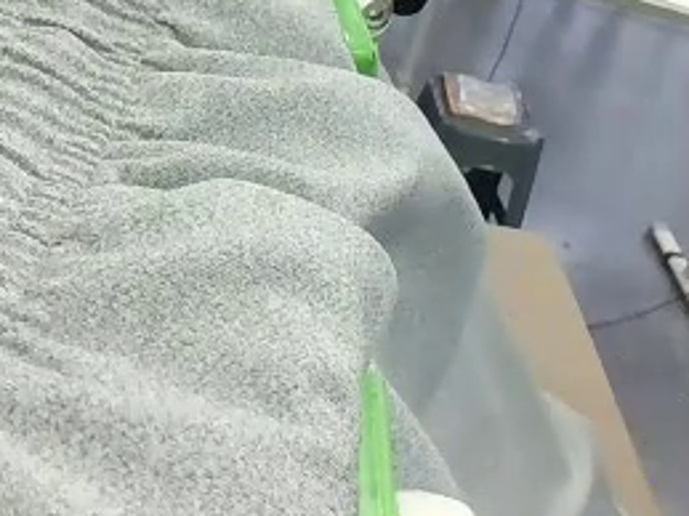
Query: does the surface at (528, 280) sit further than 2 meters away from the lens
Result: no
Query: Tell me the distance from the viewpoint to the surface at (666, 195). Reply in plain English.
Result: The surface at (666, 195) sits about 2.85 meters away.
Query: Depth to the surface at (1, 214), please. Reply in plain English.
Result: Somewhere near 0.11 meters.
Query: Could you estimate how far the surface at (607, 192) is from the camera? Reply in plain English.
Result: Depth: 2.78 meters.
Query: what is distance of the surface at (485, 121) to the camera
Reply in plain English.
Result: 2.02 meters from the camera.
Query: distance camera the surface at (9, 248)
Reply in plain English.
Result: Roughly 0.11 meters.
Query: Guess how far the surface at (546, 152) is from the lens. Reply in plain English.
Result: 2.87 meters.
